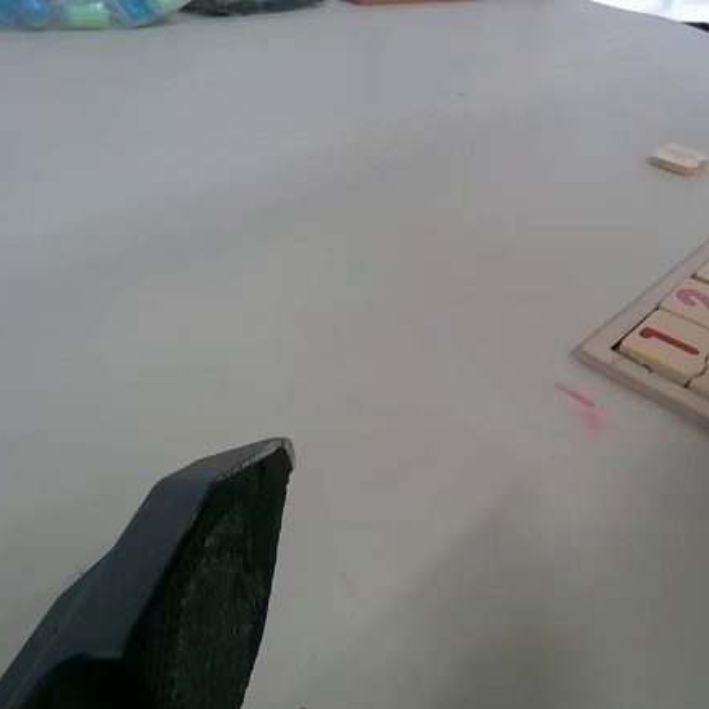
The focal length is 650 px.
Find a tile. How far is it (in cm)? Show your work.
Pixel: (669, 345)
Opposite edges: (637, 328), (705, 362)
Apparent span = sqrt((705 - 637)^2 + (362 - 328)^2) = 76 px
Actual span: about 2.7 cm
Distance = focal length * actual span / apparent span = 650 * 2.7 / 76 = 23.1 cm
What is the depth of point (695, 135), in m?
0.44
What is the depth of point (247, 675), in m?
0.08
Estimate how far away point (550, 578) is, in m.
0.15
